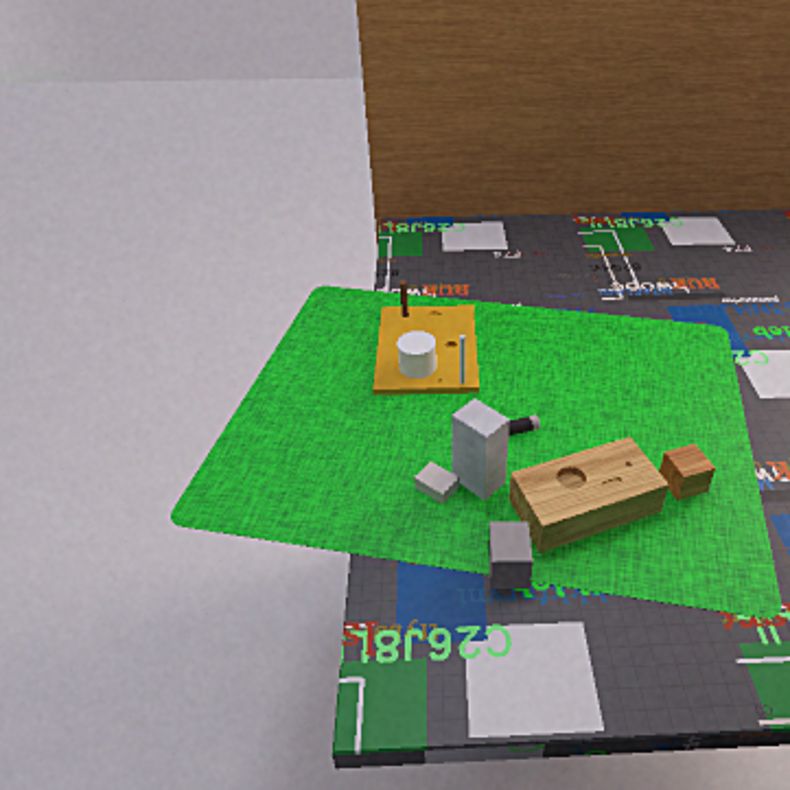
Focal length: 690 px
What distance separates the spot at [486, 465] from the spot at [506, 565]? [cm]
10.6 cm

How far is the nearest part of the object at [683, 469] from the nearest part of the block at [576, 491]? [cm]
2.3 cm

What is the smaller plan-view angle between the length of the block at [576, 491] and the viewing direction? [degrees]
76°

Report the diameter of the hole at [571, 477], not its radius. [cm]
2.9 cm

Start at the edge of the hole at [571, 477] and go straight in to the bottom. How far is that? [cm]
1.1 cm

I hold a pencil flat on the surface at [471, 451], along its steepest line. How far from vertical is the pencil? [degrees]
0°

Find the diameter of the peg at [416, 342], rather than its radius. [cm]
4.6 cm

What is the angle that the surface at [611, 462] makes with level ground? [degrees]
0°

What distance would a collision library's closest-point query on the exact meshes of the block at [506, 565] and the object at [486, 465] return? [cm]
5.9 cm

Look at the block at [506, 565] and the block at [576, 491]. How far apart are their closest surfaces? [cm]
1.0 cm

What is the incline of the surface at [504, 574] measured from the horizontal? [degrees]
90°

